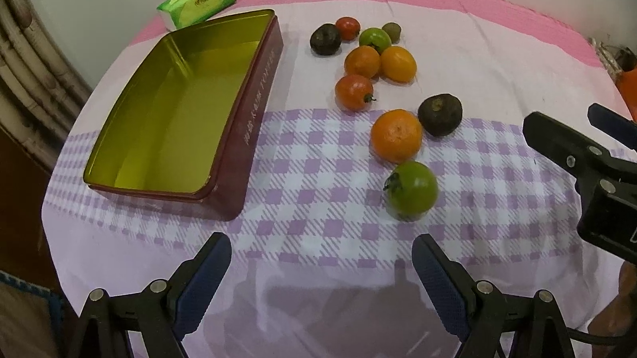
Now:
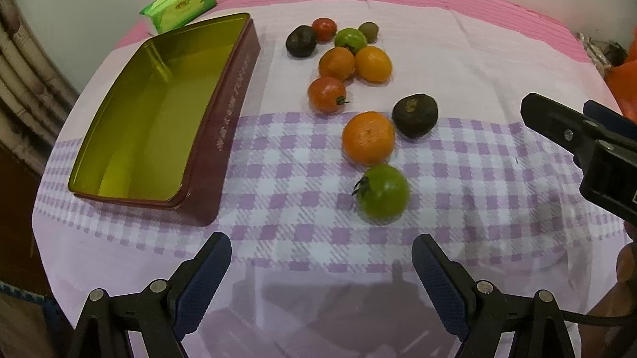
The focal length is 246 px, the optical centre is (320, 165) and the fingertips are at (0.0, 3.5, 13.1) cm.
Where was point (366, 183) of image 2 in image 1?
[396, 180]
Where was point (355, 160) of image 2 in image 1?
[383, 157]
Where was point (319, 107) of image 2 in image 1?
[346, 104]
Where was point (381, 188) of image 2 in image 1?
[411, 185]
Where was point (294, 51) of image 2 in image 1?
[318, 49]
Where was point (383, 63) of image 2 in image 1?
[408, 63]
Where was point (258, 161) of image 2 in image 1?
[285, 156]
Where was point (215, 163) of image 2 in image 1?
[241, 157]
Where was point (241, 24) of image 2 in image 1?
[265, 21]
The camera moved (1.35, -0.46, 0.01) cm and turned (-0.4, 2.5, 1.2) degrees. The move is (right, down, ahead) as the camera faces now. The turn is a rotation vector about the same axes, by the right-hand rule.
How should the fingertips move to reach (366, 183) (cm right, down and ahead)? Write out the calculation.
In image 1: (396, 180)
Lens distortion: too large to triangulate
Depth ~ 15.2 cm
Right of the camera = (x - centre x) * depth / focal length = (366 - 320) * 15.2 / 246 = 2.8 cm
Down from the camera = (y - centre y) * depth / focal length = (183 - 165) * 15.2 / 246 = 1.1 cm
From the fingertips = (right, down, depth) - fingertips = (2.8, 1.1, 15.2) - (0.0, 3.5, 13.1) = (2.8, -2.4, 2.1) cm
Between the fingers? no
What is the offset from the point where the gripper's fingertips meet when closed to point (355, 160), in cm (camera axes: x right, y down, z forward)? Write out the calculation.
In image 1: (383, 157)
Lens distortion: too large to triangulate
Depth ~ 17.7 cm
Right of the camera = (x - centre x) * depth / focal length = (355 - 320) * 17.7 / 246 = 2.5 cm
Down from the camera = (y - centre y) * depth / focal length = (160 - 165) * 17.7 / 246 = -0.4 cm
From the fingertips = (right, down, depth) - fingertips = (2.5, -0.4, 17.7) - (0.0, 3.5, 13.1) = (2.5, -3.9, 4.6) cm
Between the fingers? no
